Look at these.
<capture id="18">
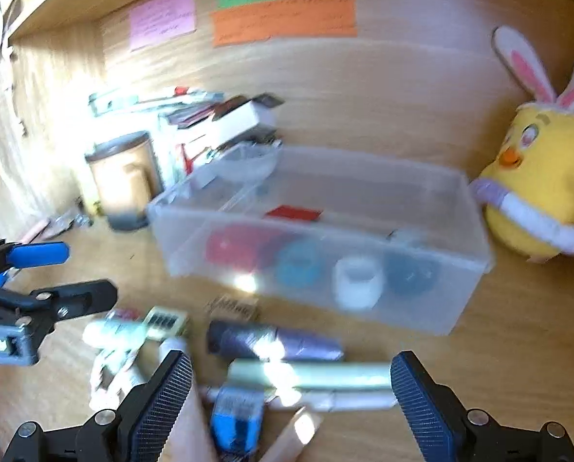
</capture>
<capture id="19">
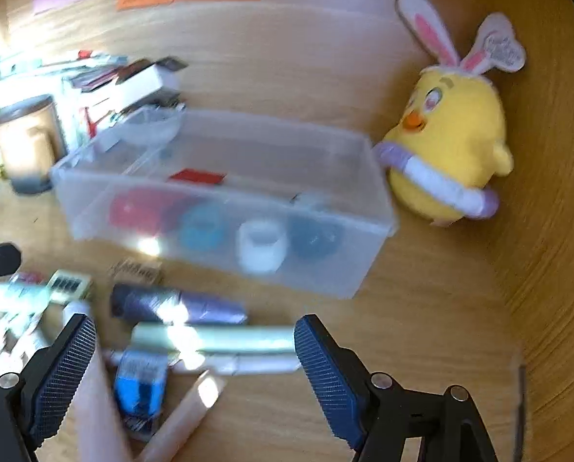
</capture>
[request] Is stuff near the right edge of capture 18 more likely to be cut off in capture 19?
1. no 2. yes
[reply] 1. no
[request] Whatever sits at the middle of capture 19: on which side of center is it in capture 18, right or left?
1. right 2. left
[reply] 1. right
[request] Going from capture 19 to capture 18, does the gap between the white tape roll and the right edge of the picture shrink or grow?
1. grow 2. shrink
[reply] 2. shrink
